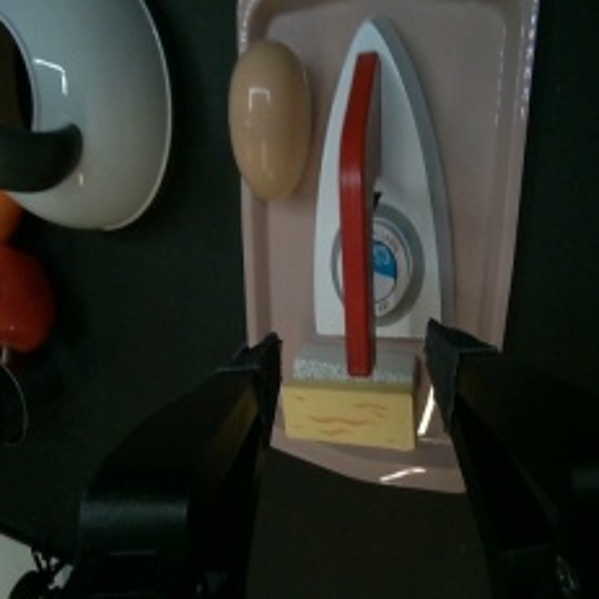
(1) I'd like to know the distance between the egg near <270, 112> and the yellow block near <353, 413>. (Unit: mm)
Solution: Around 124 millimetres, point to point.
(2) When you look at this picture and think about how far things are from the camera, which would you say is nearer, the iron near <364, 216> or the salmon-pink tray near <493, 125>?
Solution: That would be the iron.
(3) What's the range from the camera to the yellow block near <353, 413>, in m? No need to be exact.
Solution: It's about 0.22 metres away.
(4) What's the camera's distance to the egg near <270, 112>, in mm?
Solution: It's roughly 195 millimetres from the lens.
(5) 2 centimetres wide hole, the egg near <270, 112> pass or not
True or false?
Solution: False.
